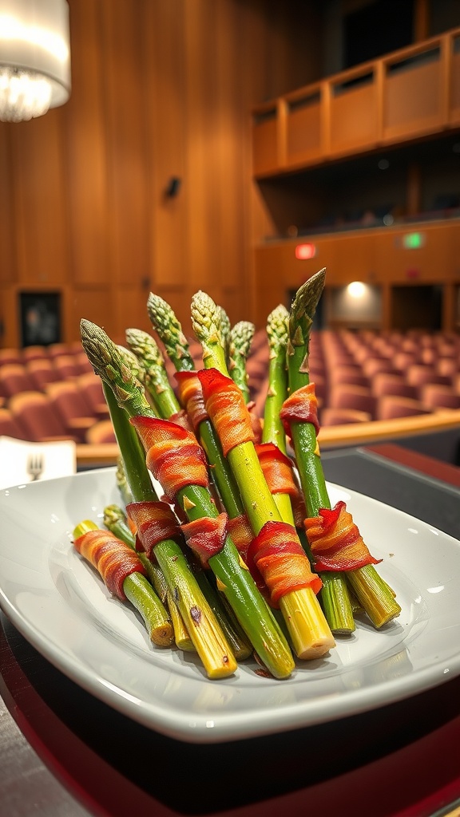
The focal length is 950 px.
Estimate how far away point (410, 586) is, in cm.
47.7
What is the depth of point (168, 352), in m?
0.532
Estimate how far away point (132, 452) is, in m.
0.488
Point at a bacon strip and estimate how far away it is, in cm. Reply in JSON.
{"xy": [226, 409], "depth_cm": 46.6}
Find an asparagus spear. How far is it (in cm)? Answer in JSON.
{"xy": [260, 497], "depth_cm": 45.2}
